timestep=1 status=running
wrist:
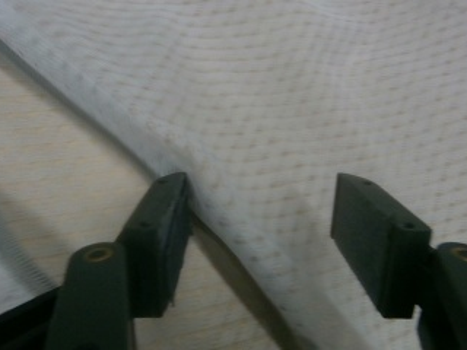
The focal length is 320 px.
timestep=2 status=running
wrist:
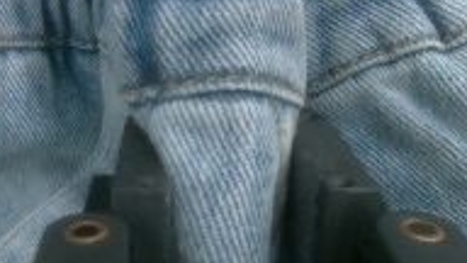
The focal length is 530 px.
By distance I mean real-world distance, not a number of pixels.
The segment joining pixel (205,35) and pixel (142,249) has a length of 3.3 cm.
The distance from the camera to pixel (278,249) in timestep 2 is 8.9 cm.
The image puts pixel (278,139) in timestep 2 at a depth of 8.6 cm.
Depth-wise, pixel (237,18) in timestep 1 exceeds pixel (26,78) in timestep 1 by 3.7 cm.
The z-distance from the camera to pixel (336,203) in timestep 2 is 7.5 cm.
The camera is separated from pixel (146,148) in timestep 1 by 9.9 cm.
